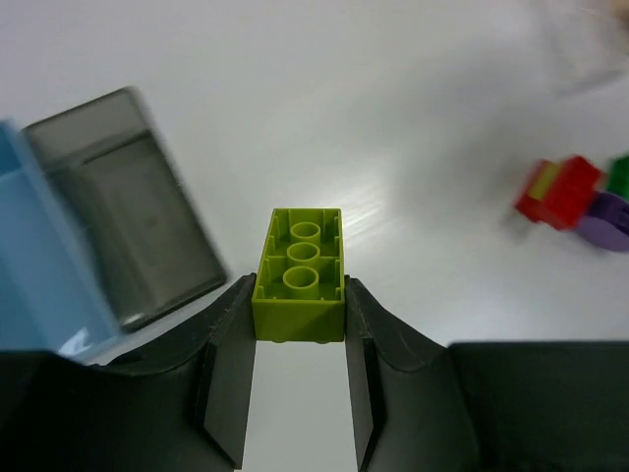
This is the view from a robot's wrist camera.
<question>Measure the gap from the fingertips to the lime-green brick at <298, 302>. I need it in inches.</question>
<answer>0.8</answer>
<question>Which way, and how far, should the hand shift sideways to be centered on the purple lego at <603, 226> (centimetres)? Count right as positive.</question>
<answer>28.1</answer>
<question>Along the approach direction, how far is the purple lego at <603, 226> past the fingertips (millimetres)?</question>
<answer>158</answer>
